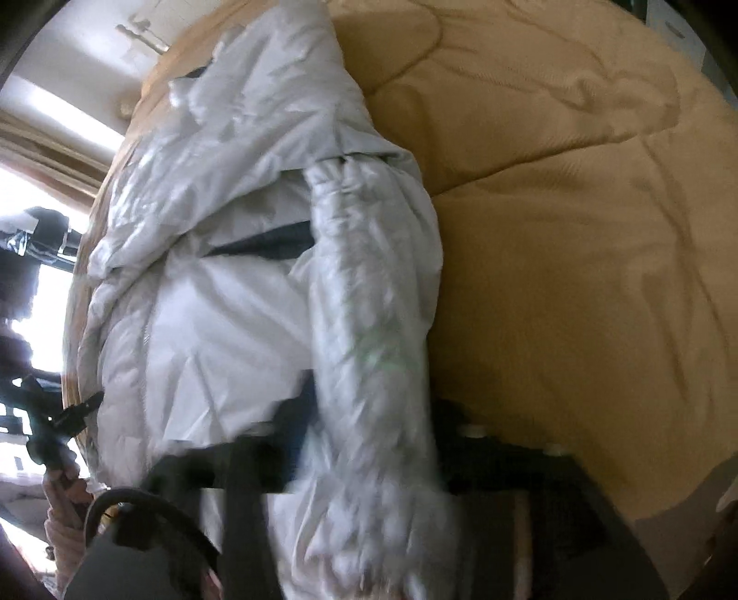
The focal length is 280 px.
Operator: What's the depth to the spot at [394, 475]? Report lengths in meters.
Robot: The estimated depth of the spot at [394, 475] from the camera is 0.065 meters.
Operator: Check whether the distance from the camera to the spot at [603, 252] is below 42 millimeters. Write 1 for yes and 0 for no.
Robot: 0
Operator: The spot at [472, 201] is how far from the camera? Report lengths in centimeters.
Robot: The camera is separated from the spot at [472, 201] by 13.6 centimeters.
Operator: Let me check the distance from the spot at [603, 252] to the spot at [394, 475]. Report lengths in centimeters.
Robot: Taking depth into account, the spot at [603, 252] and the spot at [394, 475] are 13.6 centimeters apart.
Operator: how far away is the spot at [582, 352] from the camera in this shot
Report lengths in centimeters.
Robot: From where the picture was taken, the spot at [582, 352] is about 9.7 centimeters away.
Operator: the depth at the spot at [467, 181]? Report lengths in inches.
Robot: Relative to the camera, the spot at [467, 181] sits at a depth of 5.5 inches.
